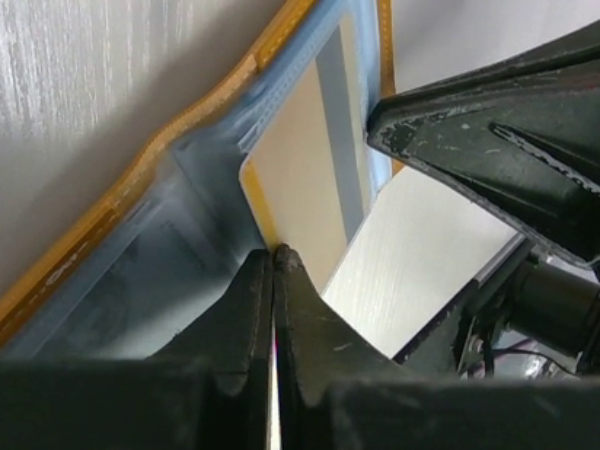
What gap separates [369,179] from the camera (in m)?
0.196

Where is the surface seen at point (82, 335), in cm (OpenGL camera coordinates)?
(-4.4, -2.3, -11.5)

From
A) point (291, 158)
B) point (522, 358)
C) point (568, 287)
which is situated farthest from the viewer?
point (522, 358)

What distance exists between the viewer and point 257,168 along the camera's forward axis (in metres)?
0.129

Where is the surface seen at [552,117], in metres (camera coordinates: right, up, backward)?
(0.073, 0.031, -0.167)

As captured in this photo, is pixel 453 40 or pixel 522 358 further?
pixel 522 358

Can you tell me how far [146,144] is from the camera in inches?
4.56

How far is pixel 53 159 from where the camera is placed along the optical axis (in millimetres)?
102

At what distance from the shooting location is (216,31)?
121mm

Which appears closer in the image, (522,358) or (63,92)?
(63,92)

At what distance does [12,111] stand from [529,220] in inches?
6.04

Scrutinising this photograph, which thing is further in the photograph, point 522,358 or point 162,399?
point 522,358

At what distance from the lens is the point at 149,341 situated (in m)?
0.132

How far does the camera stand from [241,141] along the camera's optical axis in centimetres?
12.1

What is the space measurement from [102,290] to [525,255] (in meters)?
0.430

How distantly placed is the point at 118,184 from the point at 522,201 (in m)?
0.131

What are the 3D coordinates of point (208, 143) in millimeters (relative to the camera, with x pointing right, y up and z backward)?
(-19, 17, -120)

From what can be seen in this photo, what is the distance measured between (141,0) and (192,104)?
2.5 centimetres

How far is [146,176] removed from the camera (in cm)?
11.4

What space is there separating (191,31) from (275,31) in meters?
0.021

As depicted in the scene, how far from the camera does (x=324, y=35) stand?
0.443ft

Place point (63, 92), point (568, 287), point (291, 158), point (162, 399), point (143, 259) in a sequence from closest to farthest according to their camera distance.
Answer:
1. point (162, 399)
2. point (63, 92)
3. point (143, 259)
4. point (291, 158)
5. point (568, 287)

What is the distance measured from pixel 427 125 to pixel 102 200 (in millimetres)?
102
